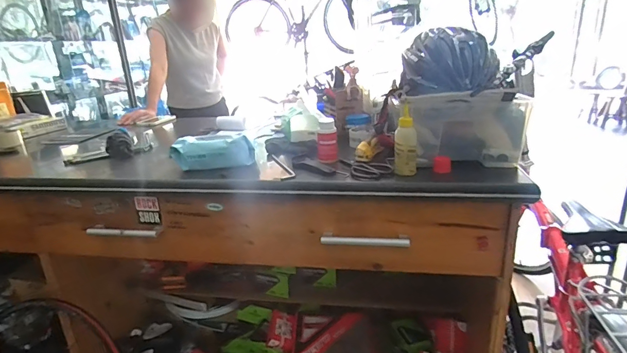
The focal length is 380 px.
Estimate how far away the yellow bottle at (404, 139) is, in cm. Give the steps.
Edge pixels: (406, 103), (405, 176)
True span: about 14.5 cm
Span in pixels = sqrt((406 - 405)^2 + (176 - 103)^2) = 73 px
Depth = focal length * true span / span in pixels = 380 * 14.5 / 73 = 75.5 cm
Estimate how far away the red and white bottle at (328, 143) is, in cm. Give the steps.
Edge pixels: (326, 117), (327, 163)
True span: about 10.5 cm
Span in pixels = sqrt((327 - 326)^2 + (163 - 117)^2) = 46 px
Depth = focal length * true span / span in pixels = 380 * 10.5 / 46 = 86.7 cm
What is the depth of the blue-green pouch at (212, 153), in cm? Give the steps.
Edge pixels: (169, 154), (254, 147)
True span: about 19.8 cm
Span in pixels = sqrt((254 - 169)^2 + (154 - 147)^2) = 85 px
Depth = focal length * true span / span in pixels = 380 * 19.8 / 85 = 88.5 cm
